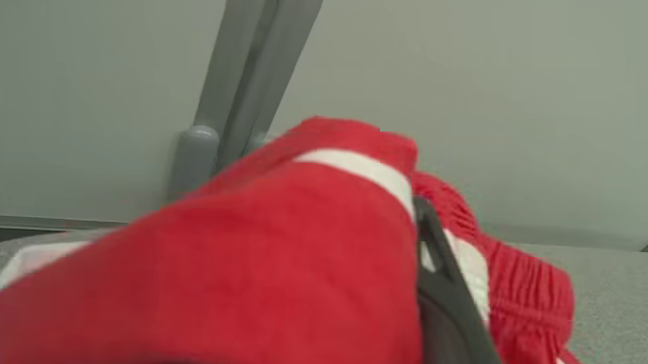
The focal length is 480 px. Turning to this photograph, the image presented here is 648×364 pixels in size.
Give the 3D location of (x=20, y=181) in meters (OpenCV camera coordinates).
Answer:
(-0.311, -0.001, 0.528)

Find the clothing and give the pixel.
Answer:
(194, 308)

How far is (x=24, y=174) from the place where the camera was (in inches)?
20.62

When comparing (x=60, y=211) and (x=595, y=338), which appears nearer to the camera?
(x=595, y=338)

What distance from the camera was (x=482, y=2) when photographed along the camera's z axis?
1.601 feet

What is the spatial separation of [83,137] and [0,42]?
0.379ft

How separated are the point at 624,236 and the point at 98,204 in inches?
38.66

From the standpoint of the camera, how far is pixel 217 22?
0.451 metres

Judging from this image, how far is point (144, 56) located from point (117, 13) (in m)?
0.046

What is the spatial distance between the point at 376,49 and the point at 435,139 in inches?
6.73

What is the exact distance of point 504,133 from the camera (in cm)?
64.4

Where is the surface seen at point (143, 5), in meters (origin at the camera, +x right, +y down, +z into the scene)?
(-0.153, -0.152, 0.426)

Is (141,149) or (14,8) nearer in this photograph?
(14,8)

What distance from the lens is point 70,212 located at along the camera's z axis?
0.574 m

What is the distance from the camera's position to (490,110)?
23.79 inches

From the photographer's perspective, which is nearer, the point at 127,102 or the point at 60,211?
the point at 127,102

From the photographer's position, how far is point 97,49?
0.446 meters

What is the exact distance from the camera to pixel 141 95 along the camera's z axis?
1.602 ft
